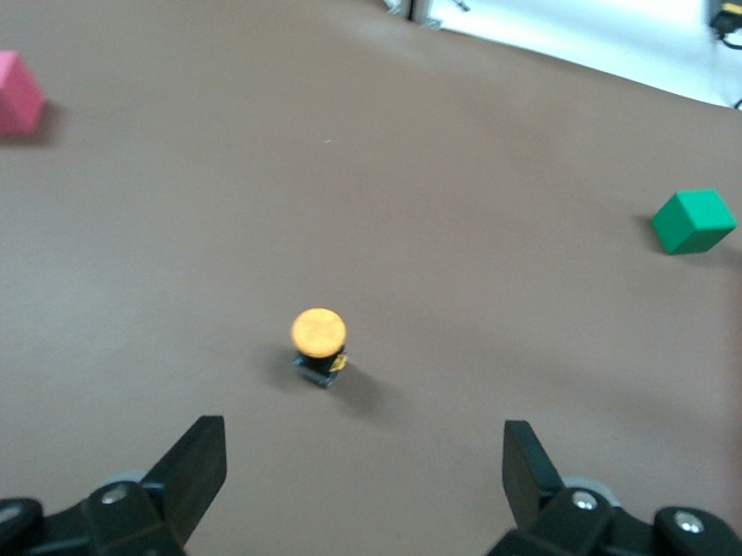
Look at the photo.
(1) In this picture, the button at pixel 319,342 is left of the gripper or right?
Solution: Left
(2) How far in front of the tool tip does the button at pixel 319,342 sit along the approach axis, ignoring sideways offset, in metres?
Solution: 0.188 m
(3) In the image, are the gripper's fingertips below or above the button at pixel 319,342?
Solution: Below
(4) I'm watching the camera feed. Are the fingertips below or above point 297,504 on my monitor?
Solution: Above
